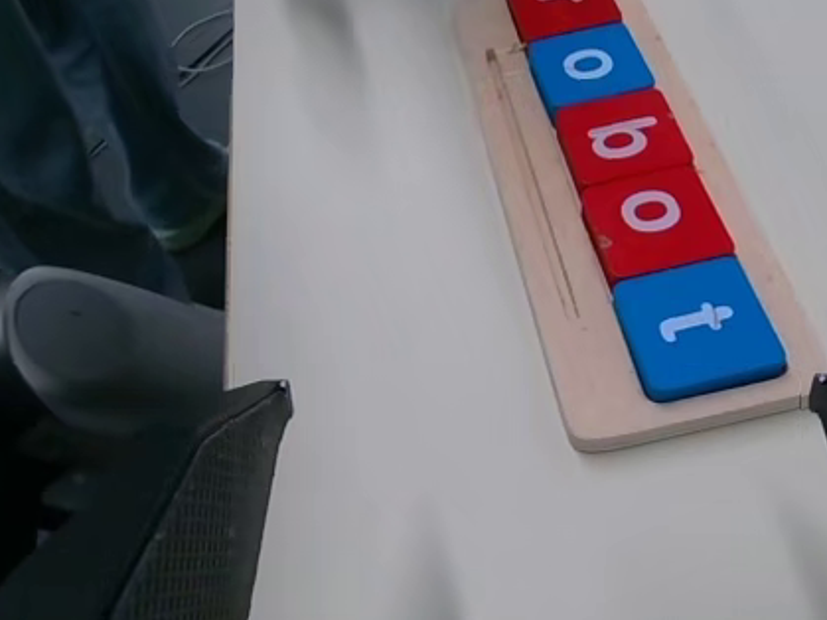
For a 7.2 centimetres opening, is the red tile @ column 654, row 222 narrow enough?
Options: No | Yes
Yes

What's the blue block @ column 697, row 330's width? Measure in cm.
3.2 centimetres

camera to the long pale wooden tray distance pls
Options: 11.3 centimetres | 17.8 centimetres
17.8 centimetres

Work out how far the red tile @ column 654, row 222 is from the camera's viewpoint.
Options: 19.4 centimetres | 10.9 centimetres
19.4 centimetres

